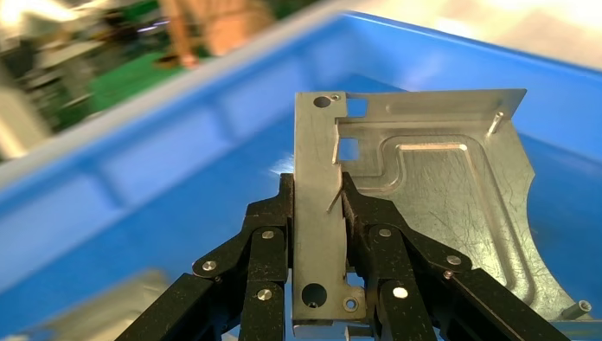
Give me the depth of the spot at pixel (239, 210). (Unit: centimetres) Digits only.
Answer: 31.8
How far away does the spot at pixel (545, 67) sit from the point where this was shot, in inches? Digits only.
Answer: 12.1
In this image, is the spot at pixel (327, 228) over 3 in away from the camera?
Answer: yes
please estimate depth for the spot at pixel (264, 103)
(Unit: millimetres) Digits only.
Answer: 397
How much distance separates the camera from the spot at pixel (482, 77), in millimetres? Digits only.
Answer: 349
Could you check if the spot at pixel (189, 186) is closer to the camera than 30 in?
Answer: yes
